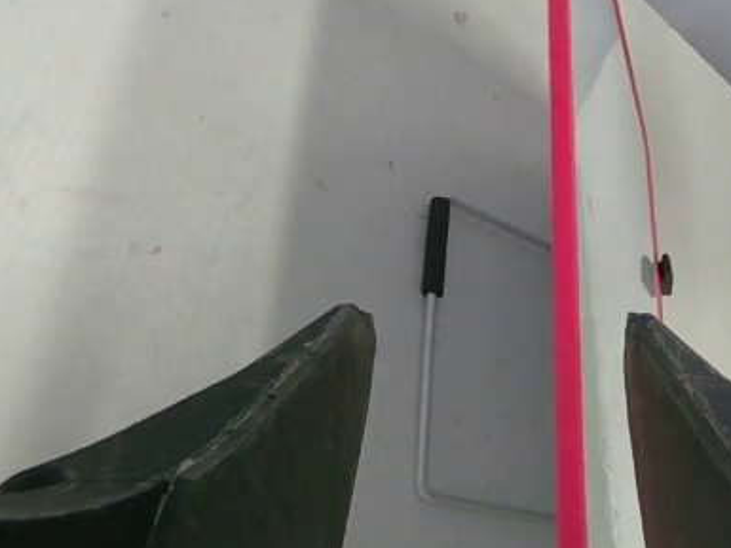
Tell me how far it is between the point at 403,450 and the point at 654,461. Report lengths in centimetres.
26.3

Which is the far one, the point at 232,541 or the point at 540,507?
point at 540,507

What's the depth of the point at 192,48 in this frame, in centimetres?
36.3

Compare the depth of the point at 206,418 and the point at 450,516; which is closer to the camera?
point at 206,418

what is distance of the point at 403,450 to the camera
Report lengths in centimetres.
35.9

